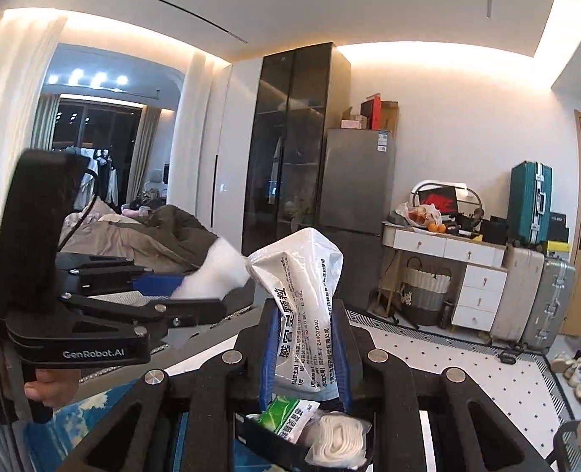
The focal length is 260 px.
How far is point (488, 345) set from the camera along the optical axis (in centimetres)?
134.5

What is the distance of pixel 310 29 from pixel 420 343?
108.11 inches

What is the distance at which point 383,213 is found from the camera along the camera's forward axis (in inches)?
68.89

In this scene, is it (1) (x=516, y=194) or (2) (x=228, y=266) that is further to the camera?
(1) (x=516, y=194)

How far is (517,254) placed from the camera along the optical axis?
127.0cm

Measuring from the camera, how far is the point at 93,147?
310.8 cm

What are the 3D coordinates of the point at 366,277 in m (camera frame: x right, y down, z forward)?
(0.566, 0.305, 1.866)

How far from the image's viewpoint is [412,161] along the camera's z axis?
6.595 ft

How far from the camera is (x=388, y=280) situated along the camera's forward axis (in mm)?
2007

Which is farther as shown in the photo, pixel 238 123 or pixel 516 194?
pixel 238 123

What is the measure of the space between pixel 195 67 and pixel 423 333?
3458 mm

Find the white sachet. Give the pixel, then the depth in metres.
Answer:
(304, 310), 0.113 metres

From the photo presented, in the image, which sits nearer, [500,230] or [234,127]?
[500,230]

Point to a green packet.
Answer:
(286, 414)

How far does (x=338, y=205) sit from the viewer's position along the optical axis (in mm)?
1899

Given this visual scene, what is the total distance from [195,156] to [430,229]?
8.126 ft

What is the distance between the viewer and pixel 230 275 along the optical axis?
196mm

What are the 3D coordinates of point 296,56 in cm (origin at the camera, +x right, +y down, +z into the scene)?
(3.3, -173.4, 206.8)

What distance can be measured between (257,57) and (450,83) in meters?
2.05

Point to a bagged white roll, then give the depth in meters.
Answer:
[335, 437], 0.203 meters

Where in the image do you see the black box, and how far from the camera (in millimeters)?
(291, 452), 209 millimeters
